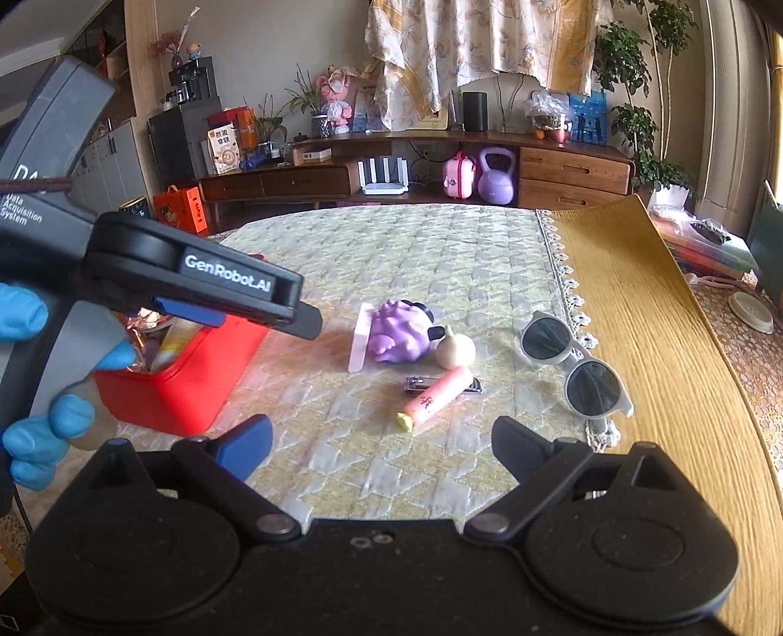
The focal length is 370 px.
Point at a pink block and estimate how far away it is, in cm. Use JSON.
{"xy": [361, 338], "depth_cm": 26.9}
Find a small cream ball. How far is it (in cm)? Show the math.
Pixel: (455, 350)
Endpoints: (437, 343), (473, 361)
Size in pixels = √((473 - 437)² + (361 - 343)²) = 40 px
Physical size ≈ 3.1 cm
Distance = focal length × physical size / size in pixels = 370 × 3.1 / 40 = 28.7 cm
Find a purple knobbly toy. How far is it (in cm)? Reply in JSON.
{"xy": [399, 332], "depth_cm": 26.8}
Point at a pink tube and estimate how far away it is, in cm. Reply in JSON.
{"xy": [435, 398], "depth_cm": 23.9}
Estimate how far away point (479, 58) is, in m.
1.316
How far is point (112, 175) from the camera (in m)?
2.413
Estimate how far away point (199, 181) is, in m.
2.090
